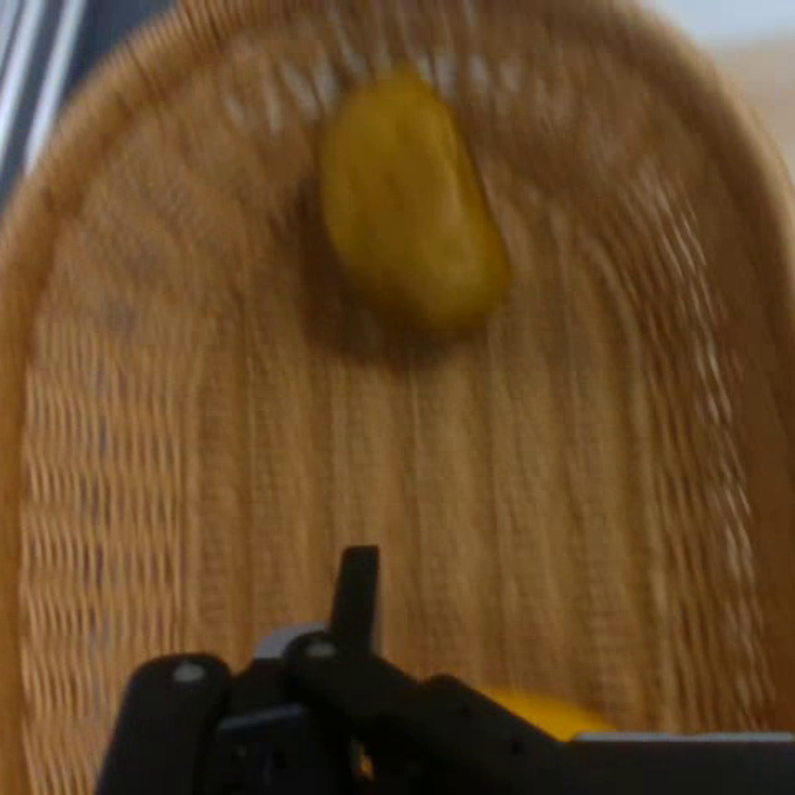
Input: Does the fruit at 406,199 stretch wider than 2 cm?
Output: yes
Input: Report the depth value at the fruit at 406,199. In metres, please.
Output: Roughly 0.32 m.
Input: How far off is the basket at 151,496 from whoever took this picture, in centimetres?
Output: Roughly 36 cm from the viewpoint.
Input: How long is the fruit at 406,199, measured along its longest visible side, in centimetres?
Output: Roughly 9 cm.
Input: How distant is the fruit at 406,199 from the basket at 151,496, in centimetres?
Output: Close to 14 cm.
